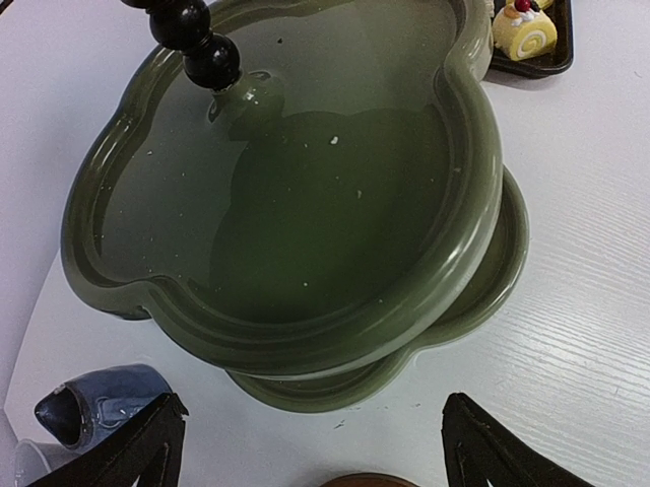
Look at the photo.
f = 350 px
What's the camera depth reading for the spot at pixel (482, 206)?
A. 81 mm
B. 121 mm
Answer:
A
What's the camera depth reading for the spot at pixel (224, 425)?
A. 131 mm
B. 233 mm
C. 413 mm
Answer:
B
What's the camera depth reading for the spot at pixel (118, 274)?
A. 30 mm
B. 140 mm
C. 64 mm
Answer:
B
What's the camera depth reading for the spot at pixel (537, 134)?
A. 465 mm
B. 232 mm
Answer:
B
